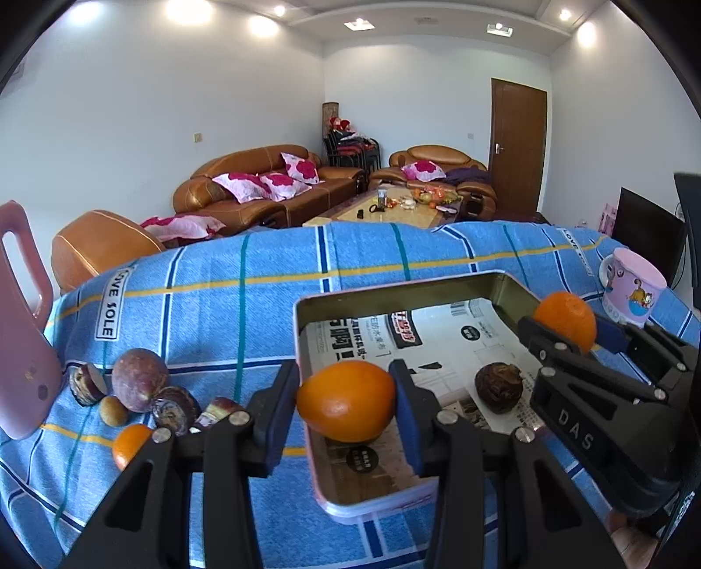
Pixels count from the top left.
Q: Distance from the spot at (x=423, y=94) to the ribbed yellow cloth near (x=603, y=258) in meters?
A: Not in view
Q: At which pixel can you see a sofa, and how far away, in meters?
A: (x=263, y=193), 2.0 m
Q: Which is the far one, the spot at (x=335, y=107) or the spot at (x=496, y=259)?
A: The spot at (x=335, y=107)
